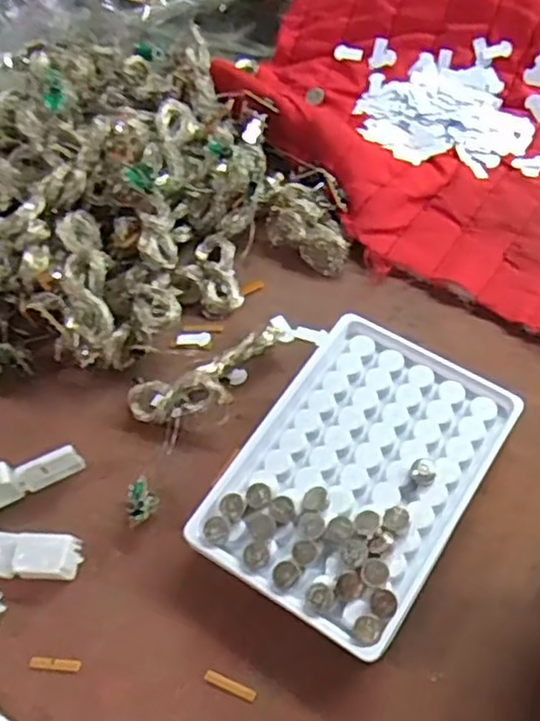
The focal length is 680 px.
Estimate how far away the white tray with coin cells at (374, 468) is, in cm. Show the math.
Edges: (441, 356), (276, 603)
Actual span ≈ 13.0 cm
Apparent span = √((441 - 276)² + (603 - 356)²) = 297 px
Distance = focal length × actual span / apparent span = 680 × 13.0 / 297 = 29.8 cm
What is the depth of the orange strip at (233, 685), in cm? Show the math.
Edges: (204, 674), (255, 698)
Actual span ≈ 2.3 cm
Apparent span = √((255 - 204)² + (698 - 674)²) = 56 px
Distance = focal length × actual span / apparent span = 680 × 2.3 / 56 = 27.9 cm
